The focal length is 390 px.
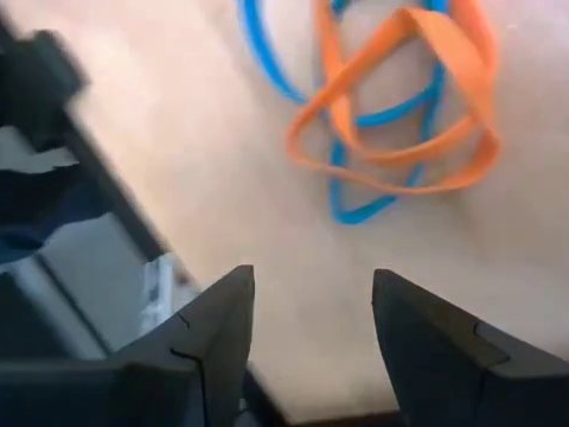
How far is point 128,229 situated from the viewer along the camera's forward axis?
0.183 metres

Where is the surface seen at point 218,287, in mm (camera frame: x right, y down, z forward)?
(-15, 17, 87)

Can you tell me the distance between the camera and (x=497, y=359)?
2.35 inches

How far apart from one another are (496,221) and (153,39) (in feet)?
0.428

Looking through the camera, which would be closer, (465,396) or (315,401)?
(465,396)

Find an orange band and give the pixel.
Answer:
(409,107)

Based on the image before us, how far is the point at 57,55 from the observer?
15.2cm

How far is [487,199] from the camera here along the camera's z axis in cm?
11.5

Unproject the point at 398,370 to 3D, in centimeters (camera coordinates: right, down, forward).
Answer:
(2.6, 3.6, 8.8)

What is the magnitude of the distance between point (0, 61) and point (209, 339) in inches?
6.78

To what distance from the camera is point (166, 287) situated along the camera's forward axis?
177 millimetres

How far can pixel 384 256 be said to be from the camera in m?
0.135

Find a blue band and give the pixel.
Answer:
(356,208)

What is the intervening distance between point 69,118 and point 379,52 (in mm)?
134

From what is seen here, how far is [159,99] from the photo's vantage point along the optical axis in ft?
0.479

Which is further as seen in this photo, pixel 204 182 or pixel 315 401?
pixel 315 401

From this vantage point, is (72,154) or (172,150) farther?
(72,154)

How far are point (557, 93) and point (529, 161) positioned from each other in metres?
0.019

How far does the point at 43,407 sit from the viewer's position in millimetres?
35
